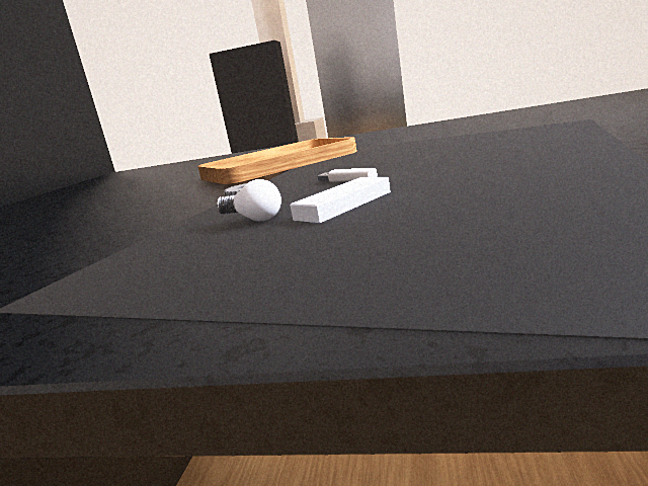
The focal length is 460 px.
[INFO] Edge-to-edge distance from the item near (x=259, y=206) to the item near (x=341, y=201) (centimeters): 1.2
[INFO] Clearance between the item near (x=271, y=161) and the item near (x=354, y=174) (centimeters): 11.5
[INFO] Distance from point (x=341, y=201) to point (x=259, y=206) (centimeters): 5.2
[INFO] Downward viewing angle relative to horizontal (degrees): 18
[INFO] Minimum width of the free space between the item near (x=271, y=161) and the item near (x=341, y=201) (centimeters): 19.2
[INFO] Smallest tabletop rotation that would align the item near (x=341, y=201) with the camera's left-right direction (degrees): 46
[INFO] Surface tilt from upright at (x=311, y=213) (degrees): 0
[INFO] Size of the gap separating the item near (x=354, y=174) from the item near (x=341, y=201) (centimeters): 3.4
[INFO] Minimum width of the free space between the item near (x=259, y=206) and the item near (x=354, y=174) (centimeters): 8.7
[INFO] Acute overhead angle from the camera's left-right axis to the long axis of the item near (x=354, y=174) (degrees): 37
